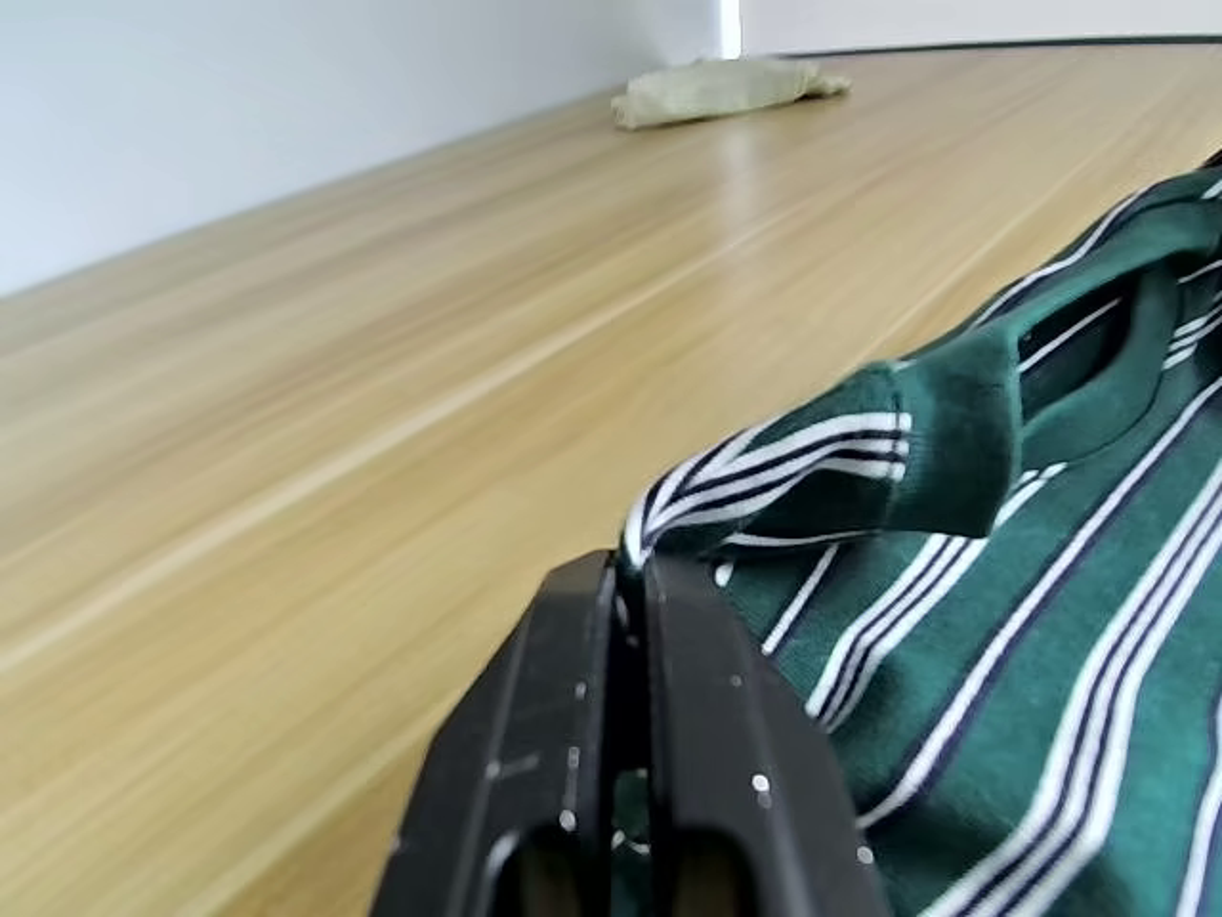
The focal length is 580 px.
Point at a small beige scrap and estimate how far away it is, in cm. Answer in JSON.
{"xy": [778, 81], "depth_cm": 53.9}
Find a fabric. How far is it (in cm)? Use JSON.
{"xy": [978, 629], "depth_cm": 12.3}
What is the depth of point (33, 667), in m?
0.17
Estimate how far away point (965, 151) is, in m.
0.39
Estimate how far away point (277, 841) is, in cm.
13.1
